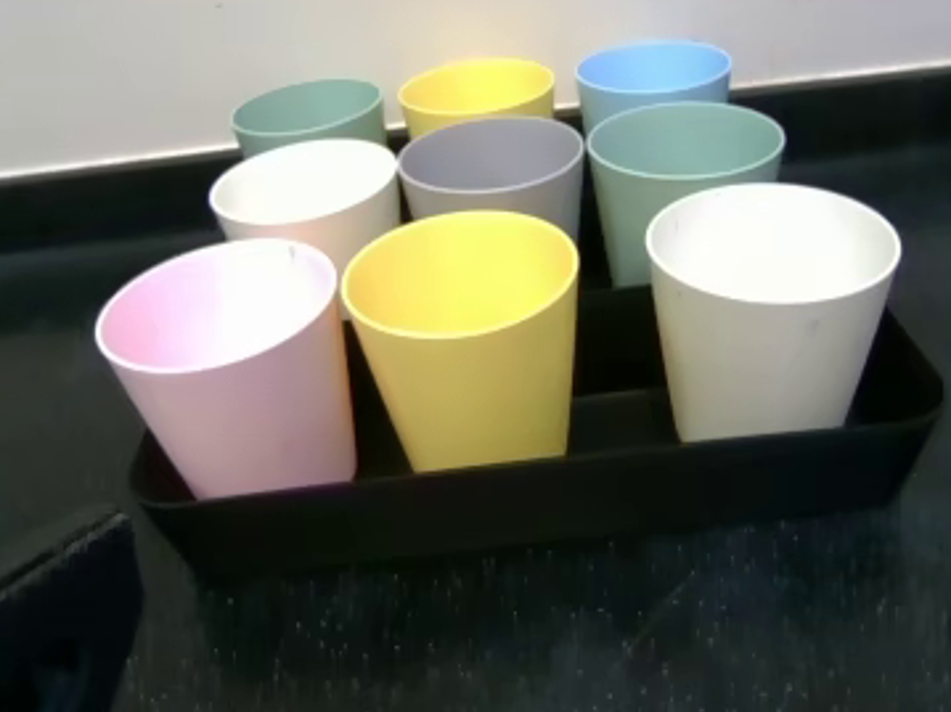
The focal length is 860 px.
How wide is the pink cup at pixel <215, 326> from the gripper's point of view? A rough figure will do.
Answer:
6 cm
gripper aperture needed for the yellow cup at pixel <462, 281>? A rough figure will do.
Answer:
6 cm
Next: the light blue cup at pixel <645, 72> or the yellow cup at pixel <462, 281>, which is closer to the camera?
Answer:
The yellow cup
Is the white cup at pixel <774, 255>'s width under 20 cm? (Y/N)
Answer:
Y
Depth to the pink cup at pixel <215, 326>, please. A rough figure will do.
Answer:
29 cm
